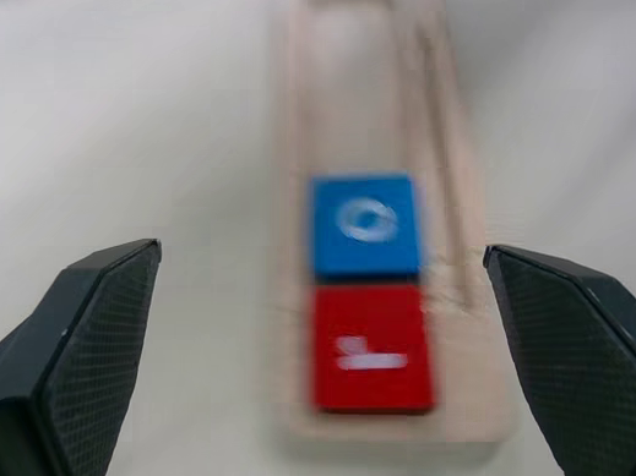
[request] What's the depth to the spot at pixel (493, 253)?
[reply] Approx. 10.4 cm
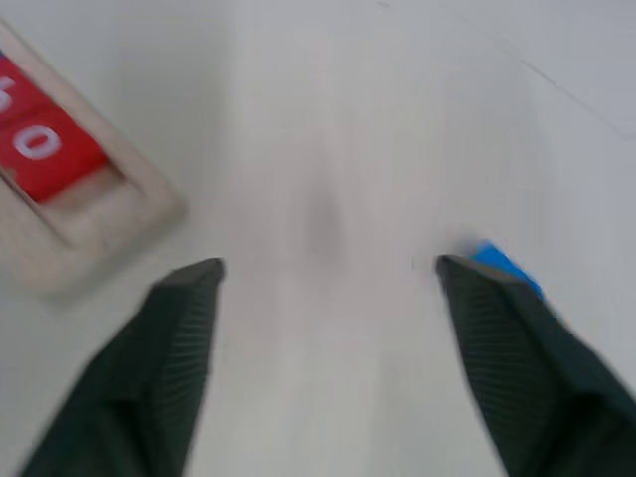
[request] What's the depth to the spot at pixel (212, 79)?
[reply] Approx. 21.2 cm
